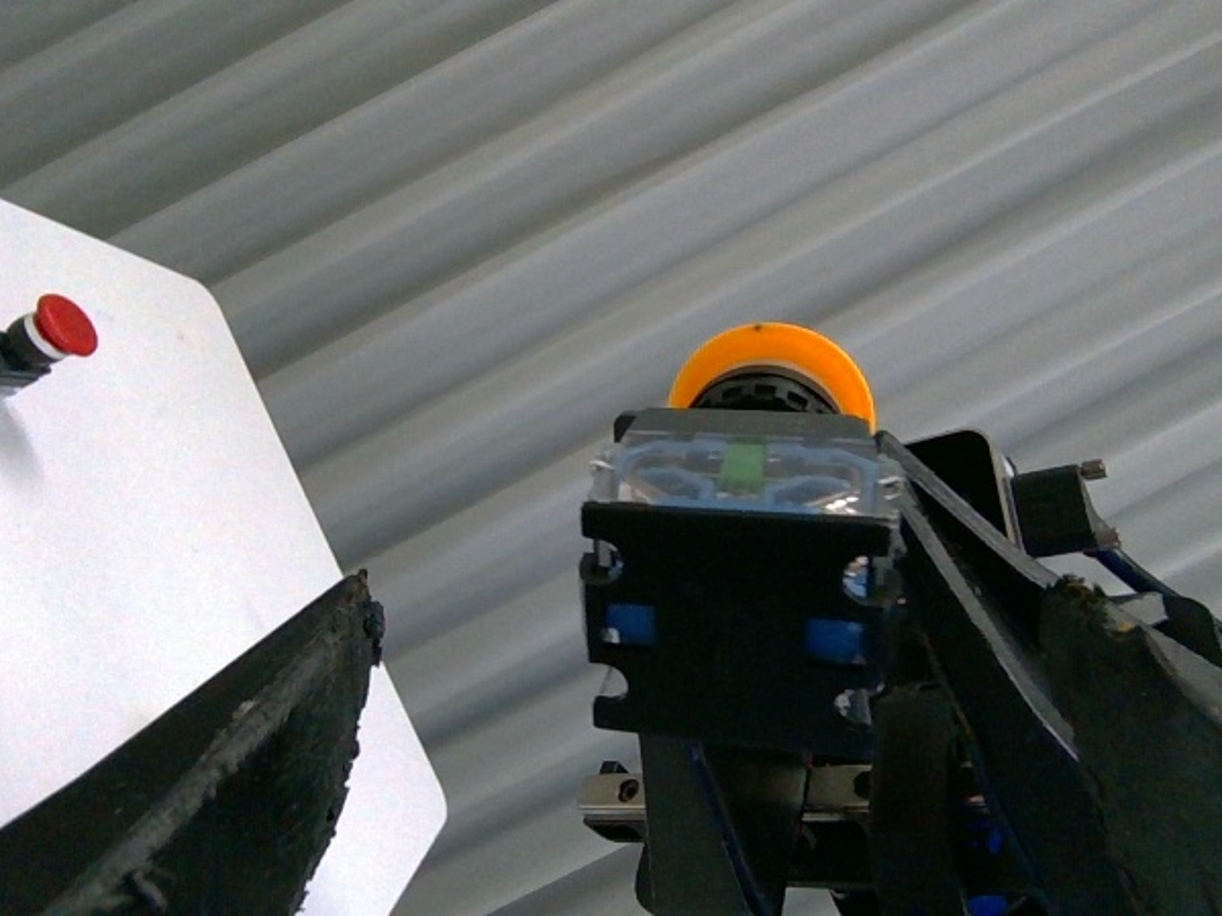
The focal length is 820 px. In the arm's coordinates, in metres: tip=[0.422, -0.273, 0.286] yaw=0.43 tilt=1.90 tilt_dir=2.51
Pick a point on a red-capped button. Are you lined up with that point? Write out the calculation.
Red-capped button: pixel (66, 325)
Spot straight below the gripper: (702, 610)
Offset right in the picture ≈ -0.240 m
Offset up in the picture ≈ 0.297 m
Picture right, in the arm's axes = (cos(yaw), sin(yaw)) = (cos(0.43), sin(0.43)) = (0.909, 0.417)
Picture up, in the arm's axes = (-sin(yaw), cos(yaw)) = (-0.417, 0.909)
Move = offset right × picture right + offset up × picture up = -0.240 × (0.909, 0.417) + 0.297 × (-0.417, 0.909) = (-0.342, 0.170) m
Target = tip + move = (0.422, -0.273) + (-0.342, 0.170) = (0.080, -0.103) m
Distance to move = √((-0.342)² + 0.170²) = 0.382 m
Lined up (within 0.02 m)? 0.382 ≥ 0.02, so no
